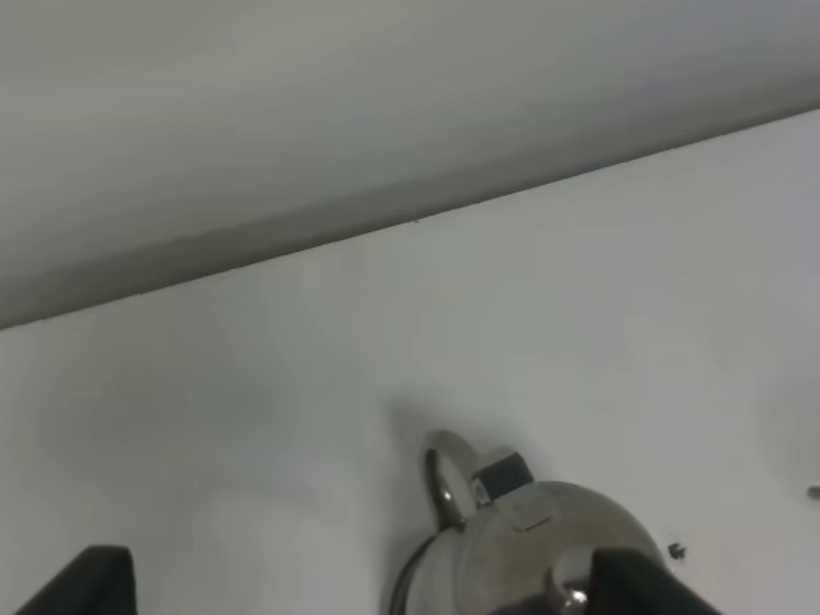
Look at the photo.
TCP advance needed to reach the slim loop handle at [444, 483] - 237 millimeters.
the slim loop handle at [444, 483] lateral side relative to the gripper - Right.
